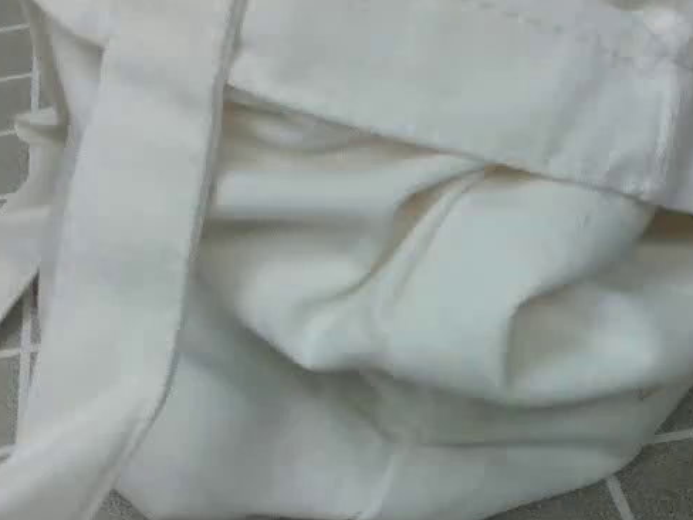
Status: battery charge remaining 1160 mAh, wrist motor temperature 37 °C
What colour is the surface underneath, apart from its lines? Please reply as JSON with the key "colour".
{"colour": "grey"}
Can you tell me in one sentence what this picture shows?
A crumpled off-white fabric item with a wide strap, looking like a cloth bag, lies on a grey surface patterned with pale lines.
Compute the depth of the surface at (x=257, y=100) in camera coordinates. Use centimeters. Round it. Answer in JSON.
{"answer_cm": 21}
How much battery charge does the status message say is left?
1160 mAh
